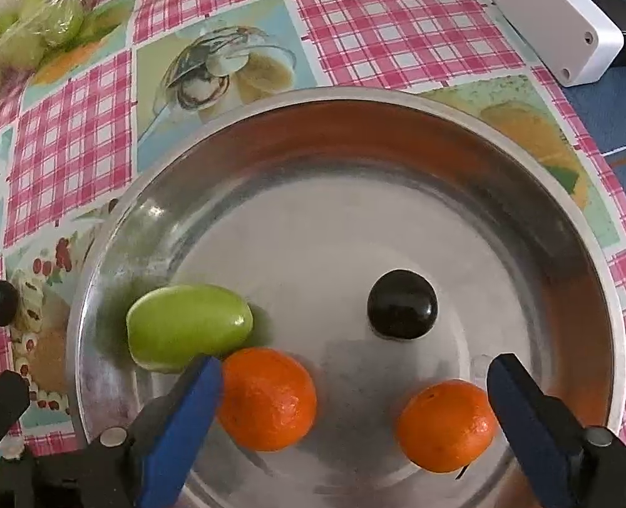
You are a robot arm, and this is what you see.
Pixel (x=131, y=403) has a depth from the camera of 154 mm.
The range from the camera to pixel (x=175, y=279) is 175 mm.
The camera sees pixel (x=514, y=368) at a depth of 90 mm.
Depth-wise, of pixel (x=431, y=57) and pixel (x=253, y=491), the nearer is pixel (x=253, y=491).
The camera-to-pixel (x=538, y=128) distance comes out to 175 mm.
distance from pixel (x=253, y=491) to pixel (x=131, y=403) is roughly 68 mm
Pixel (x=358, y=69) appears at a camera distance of 201 mm.
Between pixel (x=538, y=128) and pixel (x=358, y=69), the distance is 107 mm.
